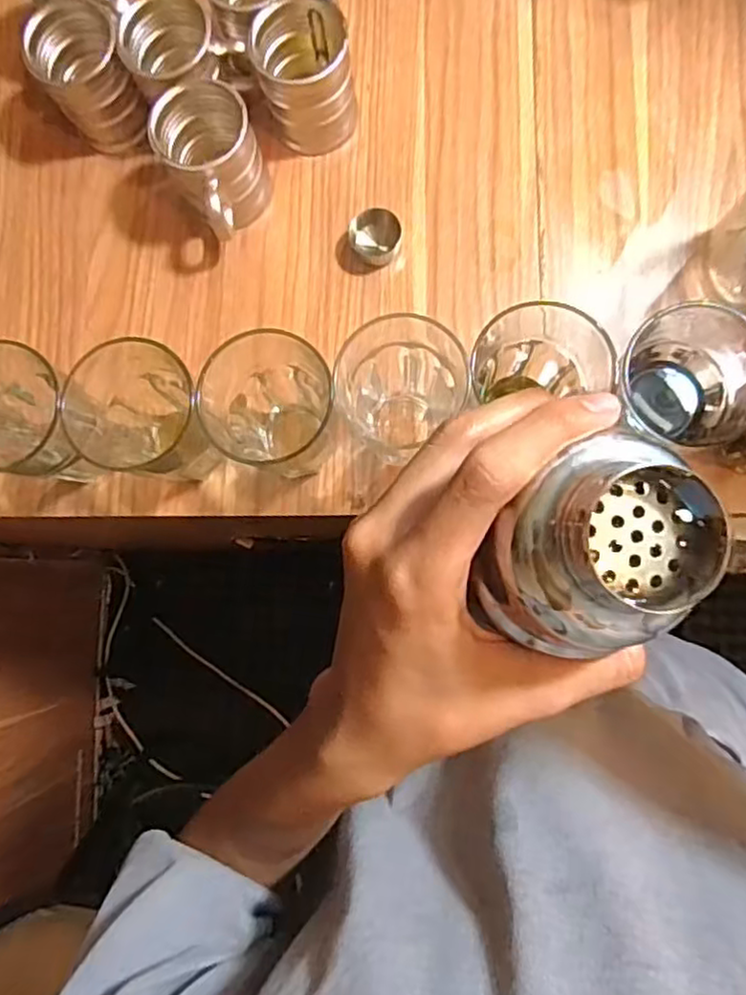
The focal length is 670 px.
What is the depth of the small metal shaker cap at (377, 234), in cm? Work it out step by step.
Edge pixels: (374, 207), (374, 269)
Actual size ≈ 5.0 cm
Size in pixels = 269 − 207 = 62 px
Distance = focal length × actual size / size in pixels = 670 × 5.0 / 62 = 54.0 cm
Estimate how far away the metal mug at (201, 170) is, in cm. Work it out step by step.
Edge pixels: (170, 88), (257, 219)
Actual size ≈ 12.6 cm
Size in pixels = √((257 − 170)² + (219 − 88)²) = 157 px
Distance = focal length × actual size / size in pixels = 670 × 12.6 / 157 = 53.8 cm
